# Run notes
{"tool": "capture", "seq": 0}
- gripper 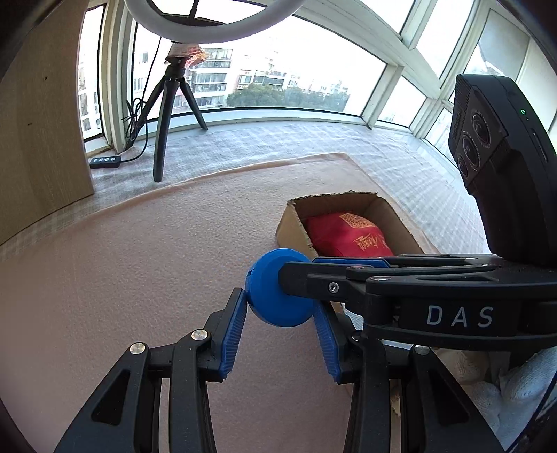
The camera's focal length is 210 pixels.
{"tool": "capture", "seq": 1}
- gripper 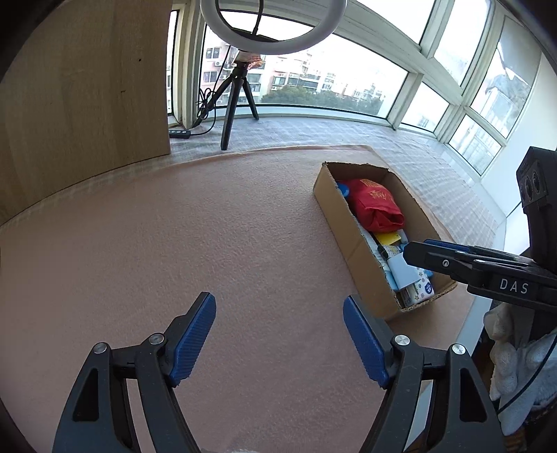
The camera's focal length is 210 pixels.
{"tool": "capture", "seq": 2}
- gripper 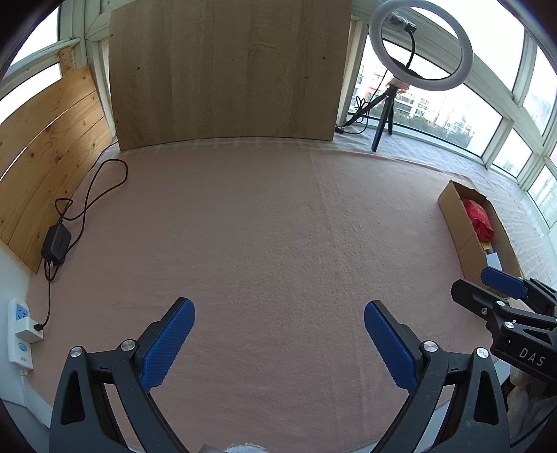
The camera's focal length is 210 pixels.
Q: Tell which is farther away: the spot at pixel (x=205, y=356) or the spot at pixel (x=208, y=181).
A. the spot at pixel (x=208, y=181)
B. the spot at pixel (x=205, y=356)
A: A
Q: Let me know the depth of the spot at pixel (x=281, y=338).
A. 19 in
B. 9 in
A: B
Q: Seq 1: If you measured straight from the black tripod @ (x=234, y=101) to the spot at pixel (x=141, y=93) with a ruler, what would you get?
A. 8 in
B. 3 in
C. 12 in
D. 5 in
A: A
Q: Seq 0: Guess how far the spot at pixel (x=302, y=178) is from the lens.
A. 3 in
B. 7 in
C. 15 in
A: C
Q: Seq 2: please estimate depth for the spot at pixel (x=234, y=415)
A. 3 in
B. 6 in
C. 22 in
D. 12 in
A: B
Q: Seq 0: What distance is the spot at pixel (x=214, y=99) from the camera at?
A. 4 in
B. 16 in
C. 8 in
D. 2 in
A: B
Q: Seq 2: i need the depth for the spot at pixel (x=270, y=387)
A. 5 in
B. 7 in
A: B
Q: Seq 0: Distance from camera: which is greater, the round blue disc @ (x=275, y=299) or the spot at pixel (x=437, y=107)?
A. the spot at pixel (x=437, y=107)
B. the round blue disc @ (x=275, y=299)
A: A
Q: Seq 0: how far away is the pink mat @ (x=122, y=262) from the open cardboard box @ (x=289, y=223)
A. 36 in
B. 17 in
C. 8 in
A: C
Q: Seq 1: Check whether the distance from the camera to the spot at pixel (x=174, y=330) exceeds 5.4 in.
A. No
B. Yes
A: A
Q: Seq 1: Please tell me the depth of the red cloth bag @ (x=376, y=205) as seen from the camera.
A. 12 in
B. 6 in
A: A
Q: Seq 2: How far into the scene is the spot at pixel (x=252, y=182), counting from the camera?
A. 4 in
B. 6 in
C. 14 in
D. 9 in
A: C
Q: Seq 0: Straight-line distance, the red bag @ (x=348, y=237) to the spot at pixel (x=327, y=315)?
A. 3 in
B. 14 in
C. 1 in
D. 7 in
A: D
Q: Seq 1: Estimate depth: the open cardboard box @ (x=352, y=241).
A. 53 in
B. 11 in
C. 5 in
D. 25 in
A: B
